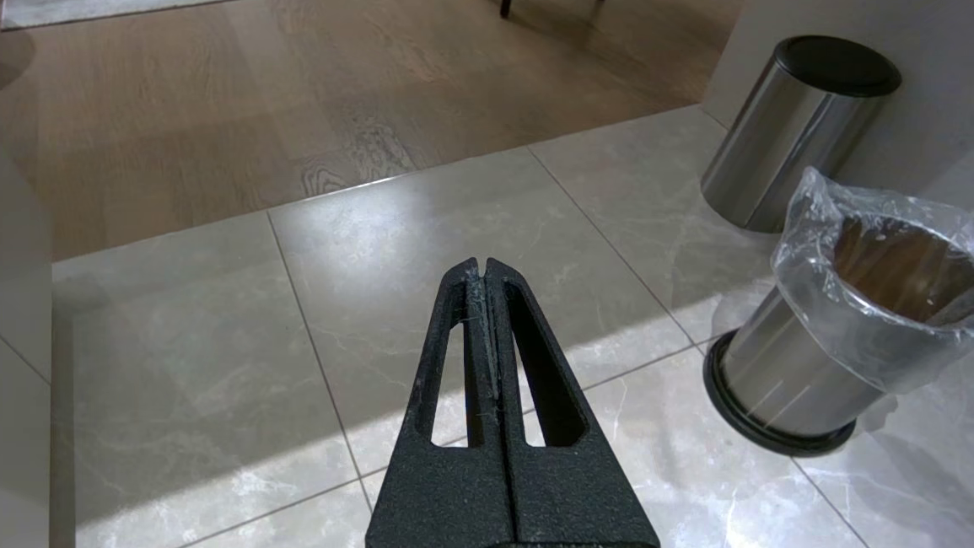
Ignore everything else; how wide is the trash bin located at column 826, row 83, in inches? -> approximately 8.1 in
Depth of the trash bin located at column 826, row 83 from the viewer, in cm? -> approximately 91.1 cm
